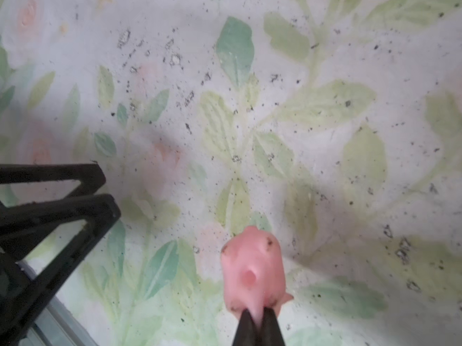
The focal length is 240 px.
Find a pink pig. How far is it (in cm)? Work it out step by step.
Location: (254, 275)
Edges: (223, 284), (283, 269)
Apparent size = sqrt((283 - 223)^2 + (284 - 269)^2) = 62 px
Actual size: about 2.5 cm
Distance = focal length * actual size / apparent size = 240 * 2.5 / 62 = 9.7 cm
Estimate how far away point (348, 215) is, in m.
0.140
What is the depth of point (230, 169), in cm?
17.1
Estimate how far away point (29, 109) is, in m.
0.277
